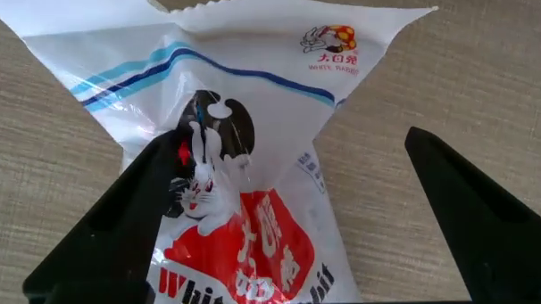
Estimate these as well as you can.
- What's the camera depth reading for point [455, 226]?
- 9 centimeters
- How long would a straight line from point [69, 116] to point [455, 226] be?
- 18 centimeters
- What's the depth to point [436, 22]?
- 17 centimeters
- Which is nearer to us in this shot, point [69, 116] or point [515, 194]?
- point [69, 116]
- How far does point [139, 257] sit from point [515, 194]?
- 21 centimeters
- Who's closer to the camera, point [9, 283] or point [123, 254]?
- point [123, 254]
- Is point [139, 257] more distant from the camera than 10 centimeters?
- nope
